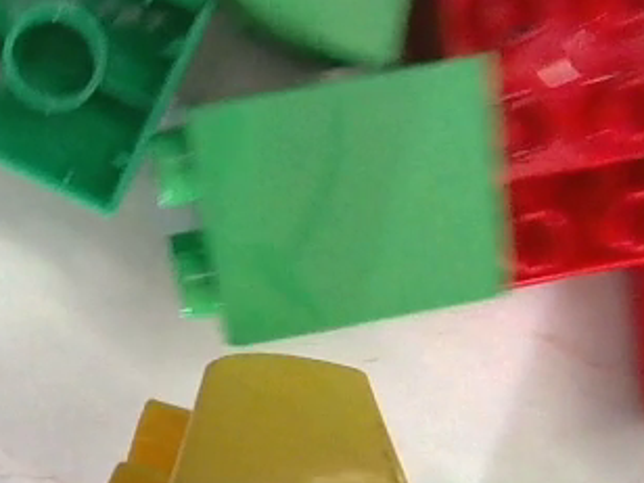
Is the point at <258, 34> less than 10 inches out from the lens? yes
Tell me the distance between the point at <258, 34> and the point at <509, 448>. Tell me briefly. It comes to 3.4 inches.
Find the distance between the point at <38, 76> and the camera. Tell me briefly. Estimated at 4.2 inches.
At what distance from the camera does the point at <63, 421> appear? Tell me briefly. Estimated at 5.3 inches.
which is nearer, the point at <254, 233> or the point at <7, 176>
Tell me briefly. The point at <254, 233>.
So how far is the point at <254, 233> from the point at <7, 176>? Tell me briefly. About 1.9 inches.
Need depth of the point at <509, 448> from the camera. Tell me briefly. Around 6.1 inches.
